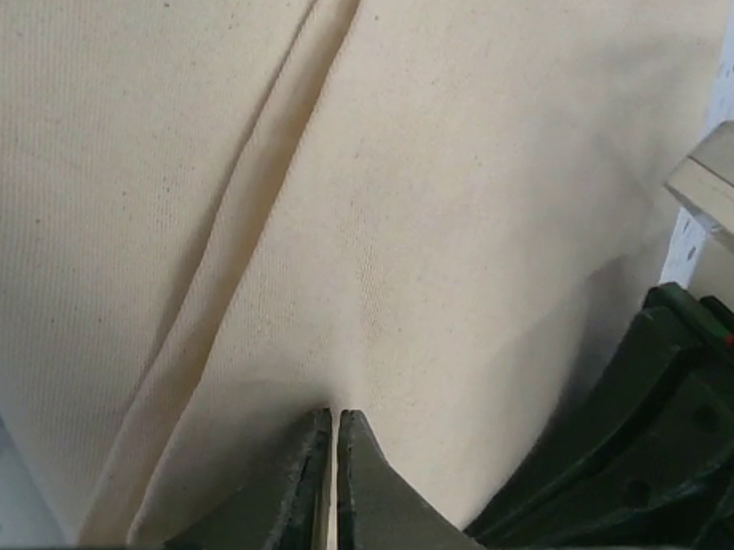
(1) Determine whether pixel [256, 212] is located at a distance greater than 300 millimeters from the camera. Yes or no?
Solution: No.
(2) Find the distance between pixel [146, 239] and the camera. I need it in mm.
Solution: About 117 millimeters.
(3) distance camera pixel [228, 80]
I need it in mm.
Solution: About 121 millimeters.
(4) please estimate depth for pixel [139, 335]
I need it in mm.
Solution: About 120 millimeters.
